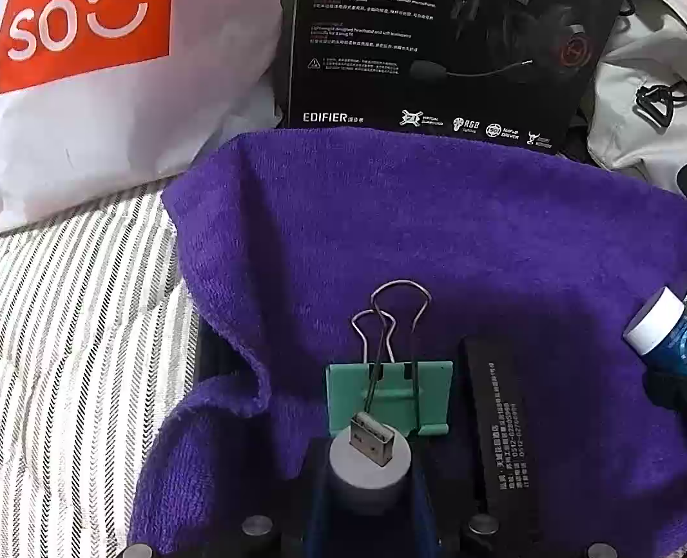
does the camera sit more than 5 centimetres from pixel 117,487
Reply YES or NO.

YES.

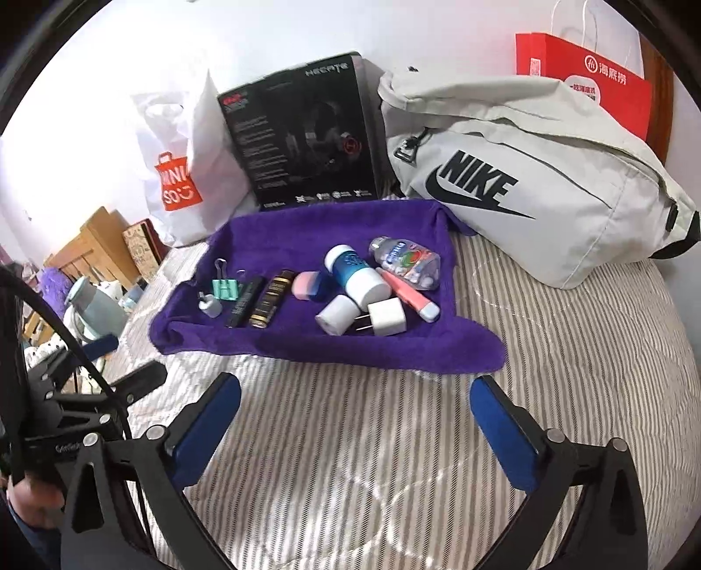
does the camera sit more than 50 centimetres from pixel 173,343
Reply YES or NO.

NO.

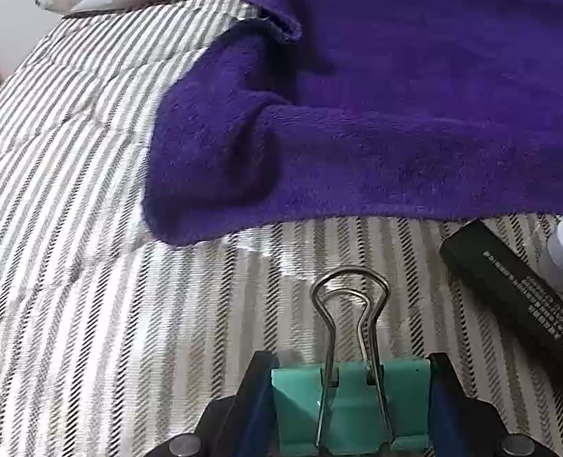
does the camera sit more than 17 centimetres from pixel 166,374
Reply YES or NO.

NO.

